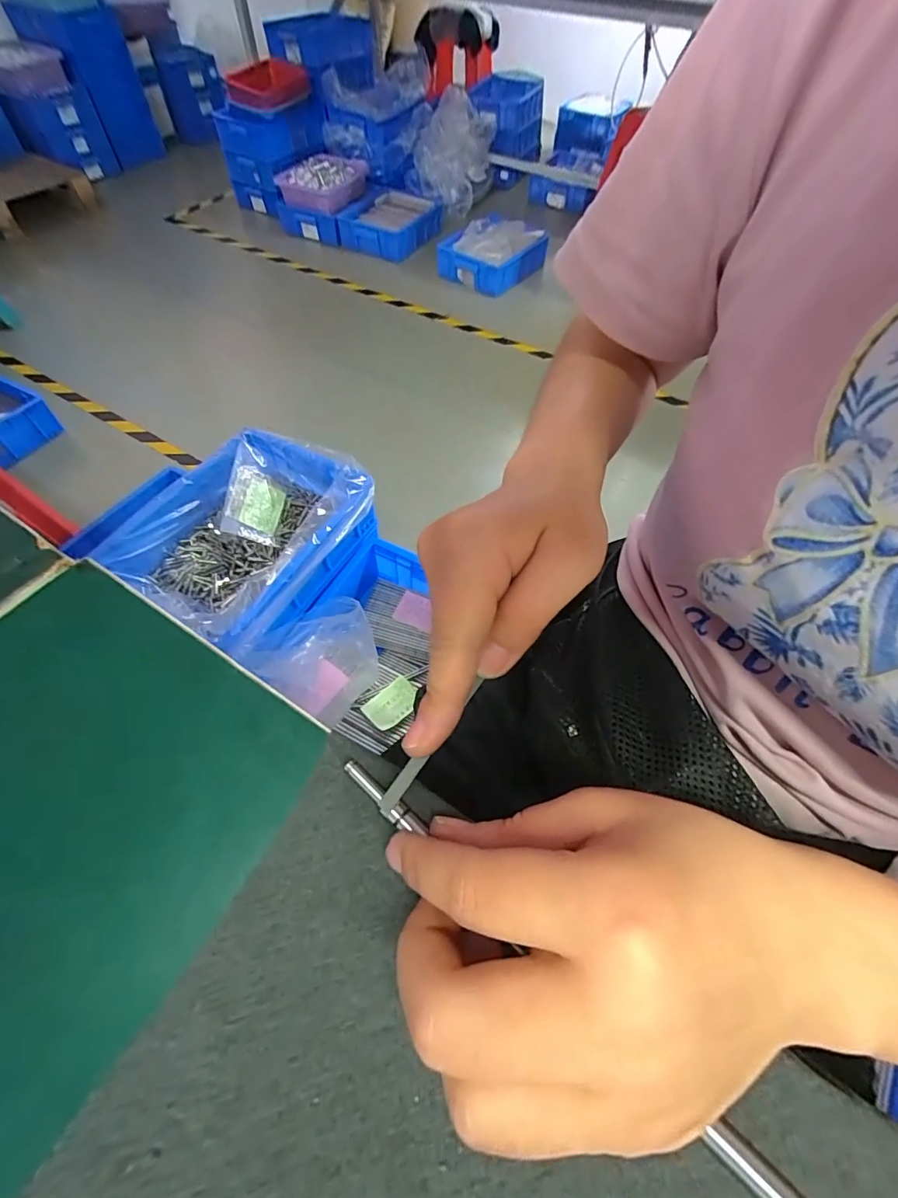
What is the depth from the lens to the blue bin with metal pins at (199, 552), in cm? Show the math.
Edge pixels: (151, 600), (360, 466)
Physical size across the line of sight ~ 44.4 cm
Size in the image = sqrt((360 - 151)**2 + (600 - 466)**2) = 248 px
Focal length ~ 470 px
Distance from the camera = focal length * physical size / size in the image = 470 * 44.4 / 248 = 84.1 cm
